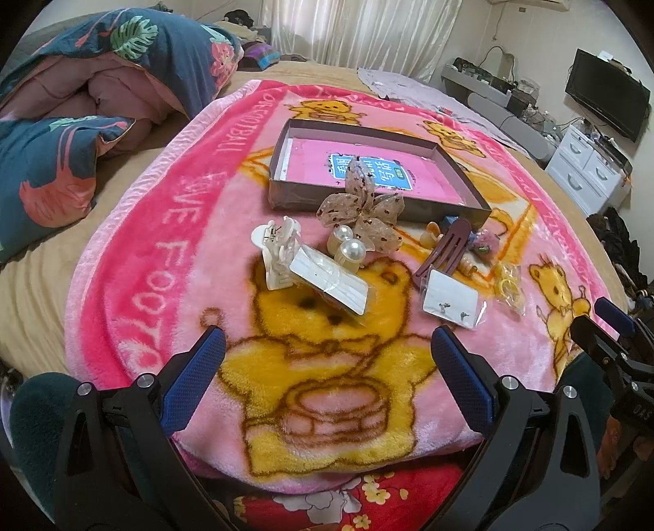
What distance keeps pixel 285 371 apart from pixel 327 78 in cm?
121.0

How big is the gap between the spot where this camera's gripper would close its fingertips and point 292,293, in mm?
85

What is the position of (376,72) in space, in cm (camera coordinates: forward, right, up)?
(131.5, 33.7, 125.3)

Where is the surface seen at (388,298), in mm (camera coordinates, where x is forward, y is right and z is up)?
(223, 57, -35)

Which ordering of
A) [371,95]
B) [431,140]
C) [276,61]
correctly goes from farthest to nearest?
[276,61] → [371,95] → [431,140]

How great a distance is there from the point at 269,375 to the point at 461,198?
386 millimetres

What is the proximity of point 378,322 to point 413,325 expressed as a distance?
3.2cm

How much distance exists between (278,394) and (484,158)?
73.6 centimetres

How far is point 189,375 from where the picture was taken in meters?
0.074

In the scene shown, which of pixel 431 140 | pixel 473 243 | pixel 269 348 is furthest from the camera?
pixel 431 140

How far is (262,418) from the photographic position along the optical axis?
0.154 metres

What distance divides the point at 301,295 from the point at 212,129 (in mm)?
421

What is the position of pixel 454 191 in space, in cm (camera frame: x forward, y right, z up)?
(38.5, 22.3, 11.9)

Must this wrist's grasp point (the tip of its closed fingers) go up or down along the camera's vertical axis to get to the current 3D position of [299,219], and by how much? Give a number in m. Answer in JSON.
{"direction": "up", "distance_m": 0.081}

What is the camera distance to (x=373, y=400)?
0.172 meters

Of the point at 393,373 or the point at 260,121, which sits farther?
the point at 260,121

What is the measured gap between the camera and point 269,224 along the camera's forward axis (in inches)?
8.80

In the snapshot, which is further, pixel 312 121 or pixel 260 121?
pixel 260 121

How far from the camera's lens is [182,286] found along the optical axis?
20.5 cm

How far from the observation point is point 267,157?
37.1 centimetres

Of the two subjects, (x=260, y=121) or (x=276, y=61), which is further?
(x=276, y=61)

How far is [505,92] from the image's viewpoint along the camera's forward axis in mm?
1574

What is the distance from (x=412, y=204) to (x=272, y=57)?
1422 millimetres

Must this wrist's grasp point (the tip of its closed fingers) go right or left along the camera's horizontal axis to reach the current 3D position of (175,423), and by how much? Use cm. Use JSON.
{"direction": "left", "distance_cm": 4.8}

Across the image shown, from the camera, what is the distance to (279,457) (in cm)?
14.5

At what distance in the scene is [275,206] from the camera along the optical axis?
0.286 meters

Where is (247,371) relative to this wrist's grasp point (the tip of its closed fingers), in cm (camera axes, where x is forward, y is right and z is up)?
(3.6, -5.8, -4.8)
